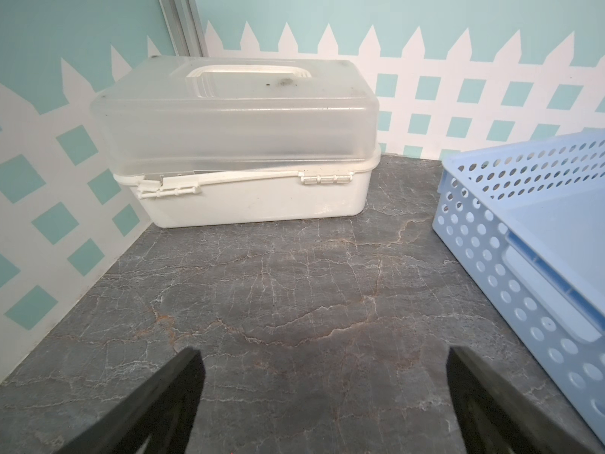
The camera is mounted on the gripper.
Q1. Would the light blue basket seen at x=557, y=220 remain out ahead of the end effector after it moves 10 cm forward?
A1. yes

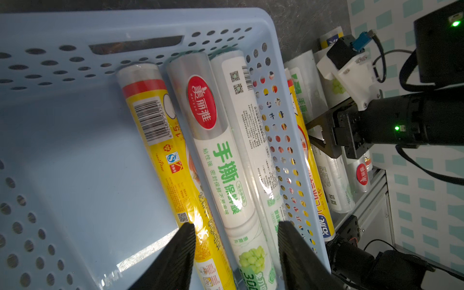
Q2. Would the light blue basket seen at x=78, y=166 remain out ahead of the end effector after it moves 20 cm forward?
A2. no

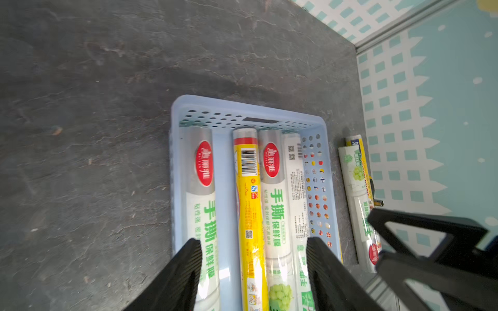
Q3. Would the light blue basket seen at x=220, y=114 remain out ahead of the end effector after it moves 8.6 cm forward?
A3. yes

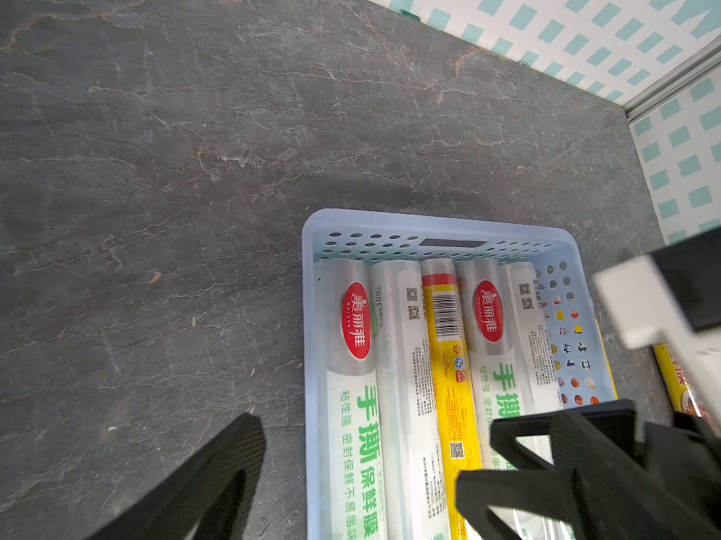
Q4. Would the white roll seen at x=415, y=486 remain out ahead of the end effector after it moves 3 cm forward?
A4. yes

